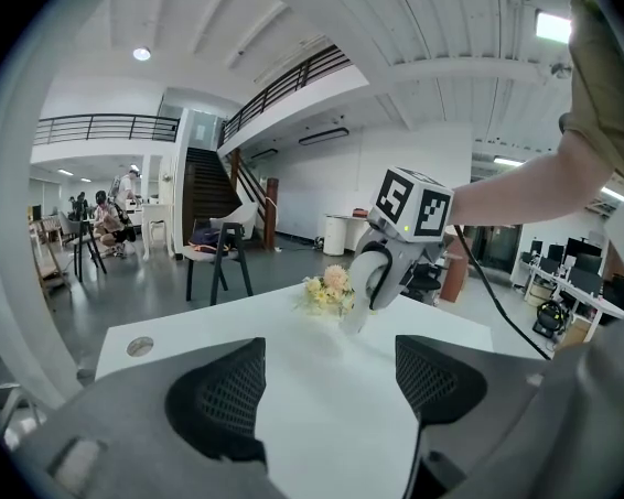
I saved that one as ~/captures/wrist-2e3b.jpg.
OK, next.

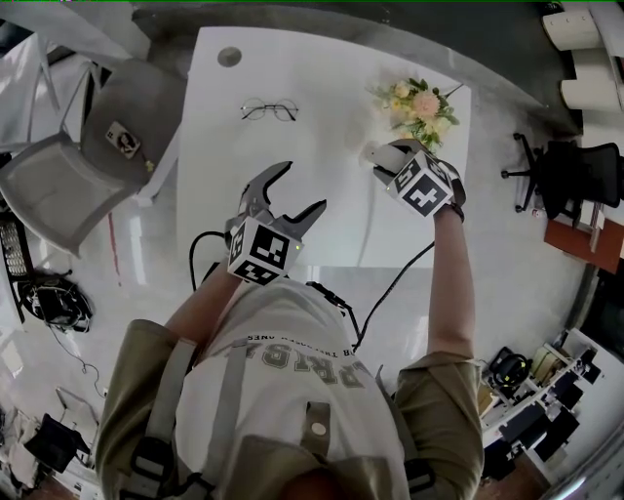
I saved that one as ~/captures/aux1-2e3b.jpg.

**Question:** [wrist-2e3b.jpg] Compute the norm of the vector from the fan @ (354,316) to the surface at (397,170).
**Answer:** 0.7ft

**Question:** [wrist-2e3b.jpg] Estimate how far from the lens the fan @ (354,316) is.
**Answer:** 0.8ft

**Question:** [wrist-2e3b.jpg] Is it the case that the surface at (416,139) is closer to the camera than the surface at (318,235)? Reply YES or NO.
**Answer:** YES

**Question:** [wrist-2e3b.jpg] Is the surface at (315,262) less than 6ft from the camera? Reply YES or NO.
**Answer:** NO

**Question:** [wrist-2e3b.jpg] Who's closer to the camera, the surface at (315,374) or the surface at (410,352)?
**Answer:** the surface at (410,352)

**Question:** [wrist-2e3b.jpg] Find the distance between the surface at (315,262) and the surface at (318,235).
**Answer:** 4.7ft

